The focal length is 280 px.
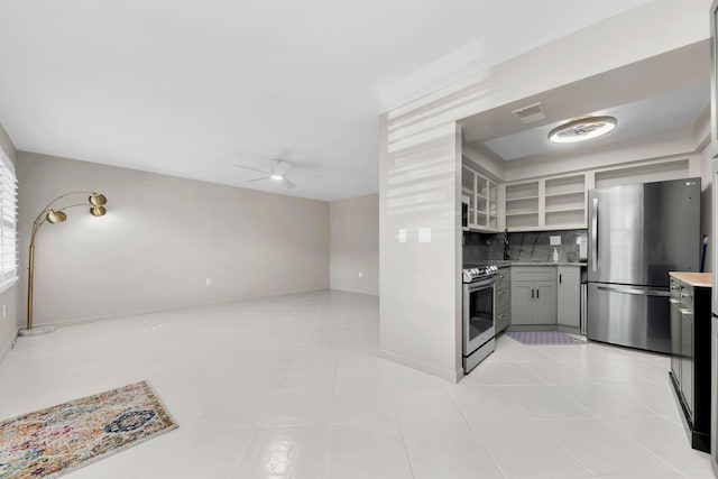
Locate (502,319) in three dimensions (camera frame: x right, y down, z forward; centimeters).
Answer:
(181, 101, 352)

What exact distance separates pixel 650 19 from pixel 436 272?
1952 millimetres

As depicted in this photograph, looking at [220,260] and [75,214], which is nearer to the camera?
[75,214]

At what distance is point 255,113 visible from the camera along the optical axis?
273 cm

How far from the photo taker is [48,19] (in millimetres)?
1584

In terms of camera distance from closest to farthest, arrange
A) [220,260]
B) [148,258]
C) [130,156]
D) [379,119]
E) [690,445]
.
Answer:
1. [690,445]
2. [379,119]
3. [130,156]
4. [148,258]
5. [220,260]

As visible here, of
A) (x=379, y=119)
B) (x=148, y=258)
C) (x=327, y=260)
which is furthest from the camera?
(x=327, y=260)

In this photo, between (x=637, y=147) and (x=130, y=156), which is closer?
(x=637, y=147)

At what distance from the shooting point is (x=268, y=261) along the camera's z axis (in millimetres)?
6391

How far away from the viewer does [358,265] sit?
7004 millimetres

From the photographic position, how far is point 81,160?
13.5ft

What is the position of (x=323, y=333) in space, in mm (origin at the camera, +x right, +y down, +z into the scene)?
(-462, 1233, 3629)

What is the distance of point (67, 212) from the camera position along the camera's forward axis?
402 cm

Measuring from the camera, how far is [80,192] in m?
4.03

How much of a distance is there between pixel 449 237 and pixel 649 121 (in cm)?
274

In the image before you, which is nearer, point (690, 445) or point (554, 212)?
point (690, 445)

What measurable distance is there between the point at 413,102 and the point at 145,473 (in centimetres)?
307

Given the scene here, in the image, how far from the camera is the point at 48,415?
1846 mm

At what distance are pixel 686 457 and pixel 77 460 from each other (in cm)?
322

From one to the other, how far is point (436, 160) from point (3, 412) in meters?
3.64

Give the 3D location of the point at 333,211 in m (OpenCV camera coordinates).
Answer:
(-0.69, -0.77, 7.59)

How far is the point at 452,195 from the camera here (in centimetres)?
232

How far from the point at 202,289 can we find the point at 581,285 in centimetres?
617
